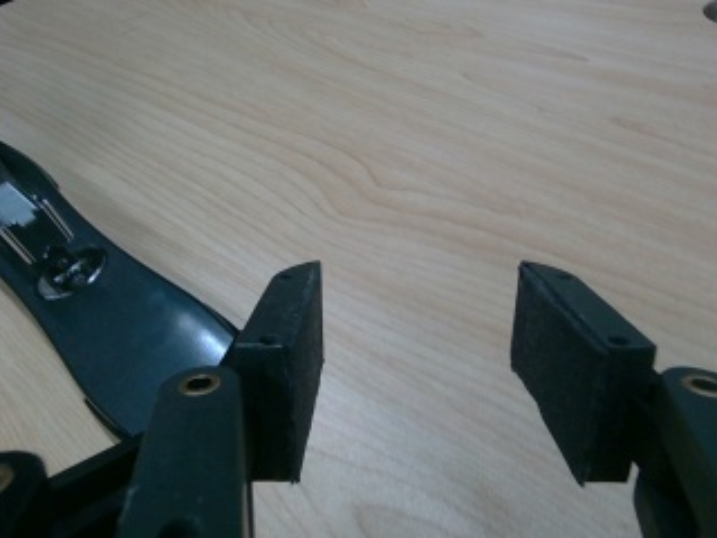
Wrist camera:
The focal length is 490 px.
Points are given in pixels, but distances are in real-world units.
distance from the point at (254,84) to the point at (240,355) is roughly 27.6 centimetres
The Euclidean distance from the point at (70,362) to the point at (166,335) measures 3.3 centimetres.
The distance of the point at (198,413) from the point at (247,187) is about 19.4 centimetres.
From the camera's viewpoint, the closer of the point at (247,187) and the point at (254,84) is the point at (247,187).
